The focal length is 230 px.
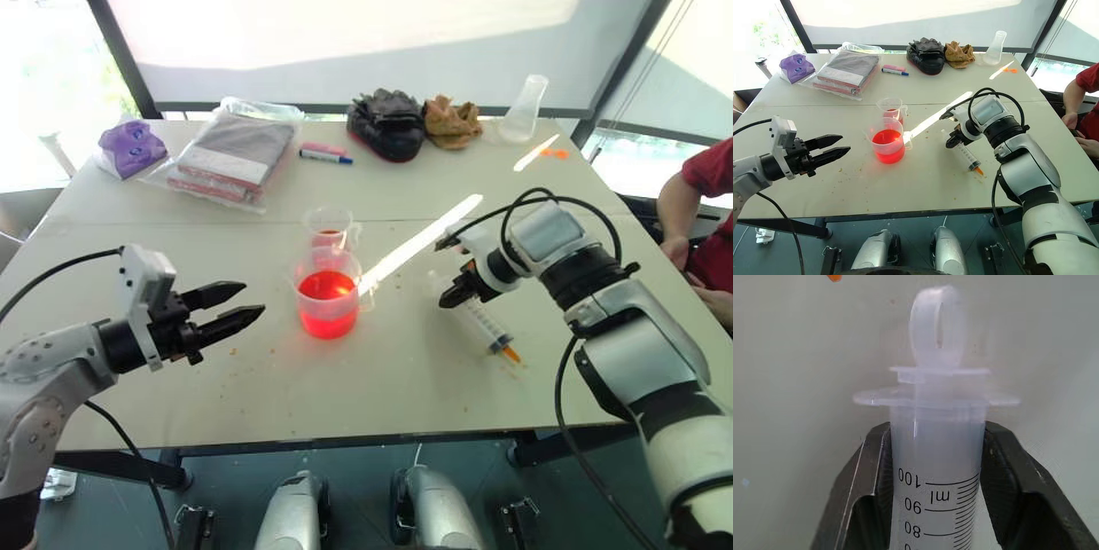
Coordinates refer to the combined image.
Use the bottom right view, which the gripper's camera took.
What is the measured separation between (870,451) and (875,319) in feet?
0.20

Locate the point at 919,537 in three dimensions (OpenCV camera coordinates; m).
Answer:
(0.002, 0.047, 0.084)

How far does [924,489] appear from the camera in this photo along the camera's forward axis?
0.256 feet

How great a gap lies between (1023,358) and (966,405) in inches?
1.59

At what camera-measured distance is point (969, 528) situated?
8.9 cm

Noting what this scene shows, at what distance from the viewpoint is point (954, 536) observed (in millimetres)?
84

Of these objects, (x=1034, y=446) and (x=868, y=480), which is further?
(x=1034, y=446)

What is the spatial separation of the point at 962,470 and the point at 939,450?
0.45 inches

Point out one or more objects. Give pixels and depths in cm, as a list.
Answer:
- syringe [936,465]: 7.6 cm

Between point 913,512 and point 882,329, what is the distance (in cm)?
7.6

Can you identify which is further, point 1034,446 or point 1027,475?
point 1034,446

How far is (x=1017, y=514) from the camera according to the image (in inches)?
2.43

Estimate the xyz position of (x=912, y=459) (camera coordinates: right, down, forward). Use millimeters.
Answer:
(0, 16, 78)

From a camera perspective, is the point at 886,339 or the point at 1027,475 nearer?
the point at 1027,475

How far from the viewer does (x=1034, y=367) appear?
9.4 cm

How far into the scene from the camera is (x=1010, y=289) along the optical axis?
0.295ft

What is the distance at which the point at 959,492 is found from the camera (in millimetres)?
80

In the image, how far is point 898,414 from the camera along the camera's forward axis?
0.08 m
